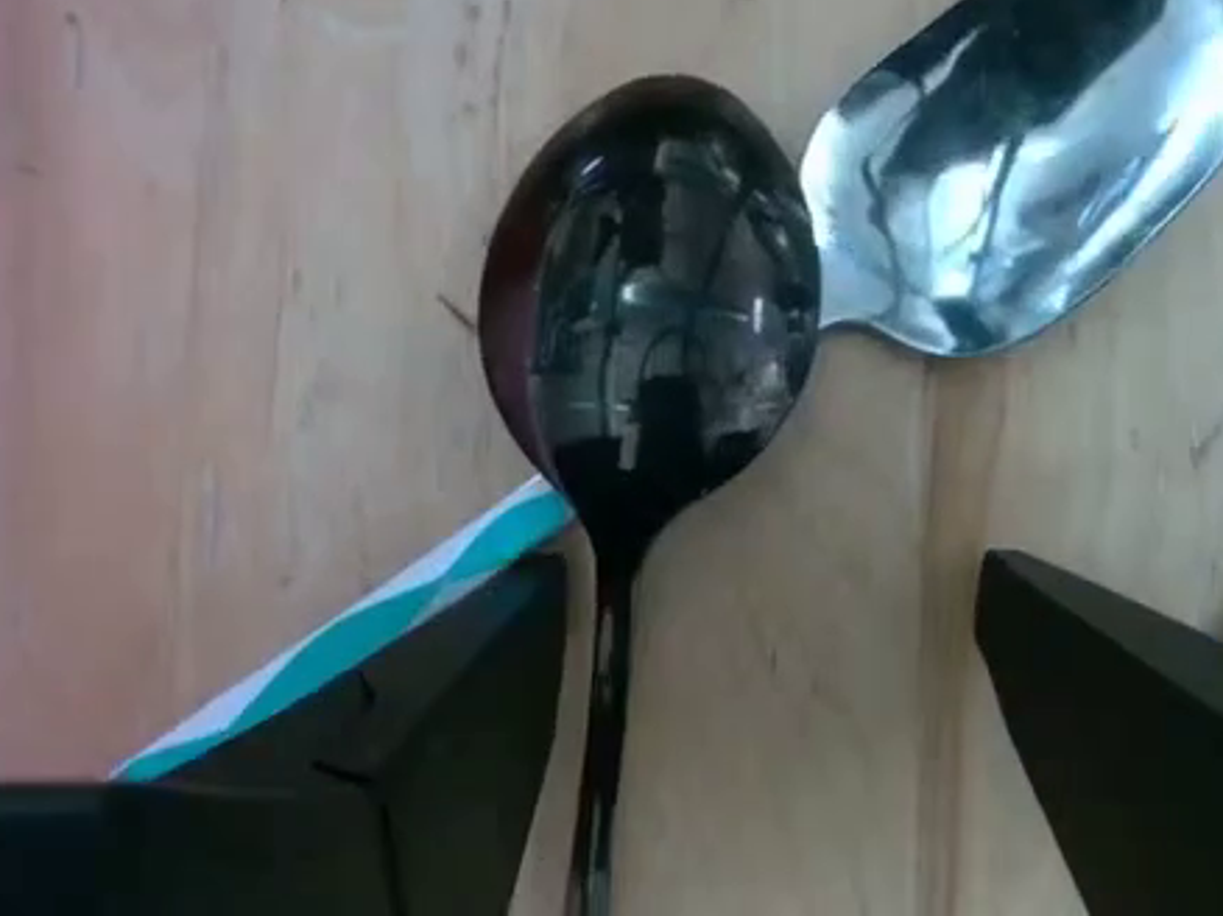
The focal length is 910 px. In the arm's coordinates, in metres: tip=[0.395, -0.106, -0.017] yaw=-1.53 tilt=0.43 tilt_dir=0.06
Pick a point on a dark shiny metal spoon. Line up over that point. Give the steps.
Dark shiny metal spoon: pixel (640, 330)
Going straight down, the gripper lands at: (767, 580)
Offset right in the picture ≈ -0.013 m
Offset up in the picture ≈ 0.025 m
Picture right, in the arm's axes = (cos(yaw), sin(yaw)) = (cos(-1.53), sin(-1.53)) = (0.041, -0.999)
Picture up, in the arm's axes = (-sin(yaw), cos(yaw)) = (0.999, 0.041)
Move = offset right × picture right + offset up × picture up = -0.013 × (0.041, -0.999) + 0.025 × (0.999, 0.041) = (0.024, 0.014) m
Target = tip + move = (0.395, -0.106) + (0.024, 0.014) = (0.419, -0.092) m
Length of the move = √(0.024² + 0.014²) = 0.028 m
Lined up before the move (within 0.02 m)? 0.028 ≥ 0.02, so no
